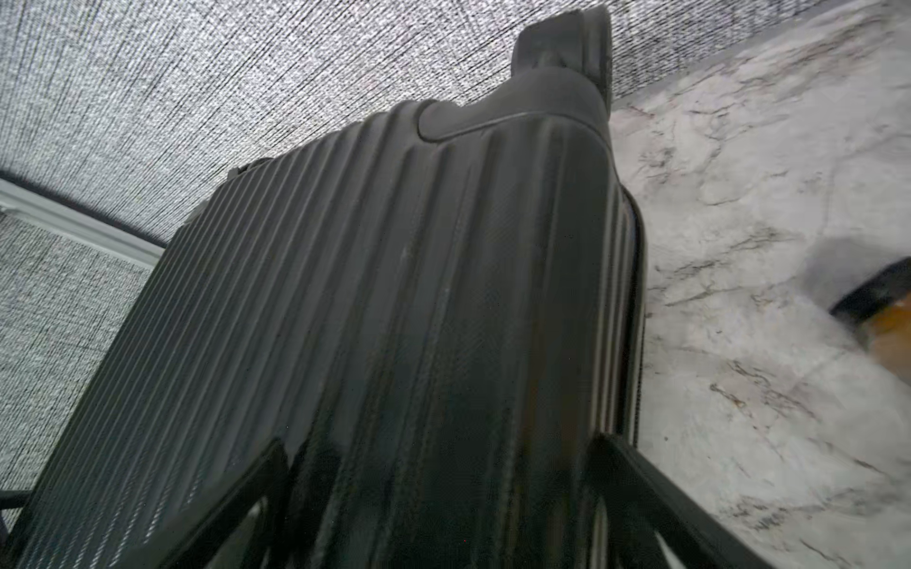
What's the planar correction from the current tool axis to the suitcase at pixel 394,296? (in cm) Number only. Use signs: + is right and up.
-1.7, 3.5
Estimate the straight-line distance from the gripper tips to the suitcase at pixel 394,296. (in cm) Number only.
4.9
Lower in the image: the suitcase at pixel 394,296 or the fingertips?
the fingertips
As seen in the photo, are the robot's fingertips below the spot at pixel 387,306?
yes
